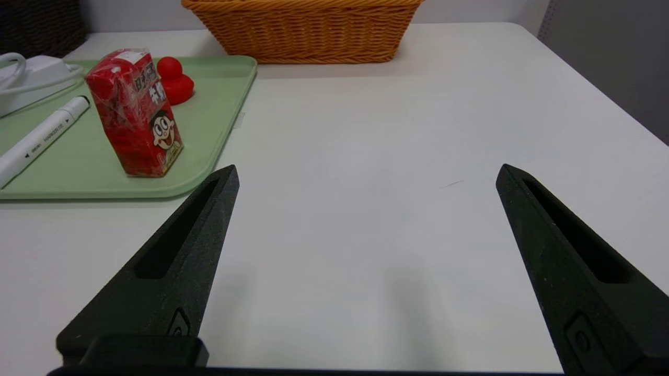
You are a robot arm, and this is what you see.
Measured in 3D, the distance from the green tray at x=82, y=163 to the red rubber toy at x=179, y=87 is 12.3cm.
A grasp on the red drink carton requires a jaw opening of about 5.1cm.
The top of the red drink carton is 9.4cm above the table.
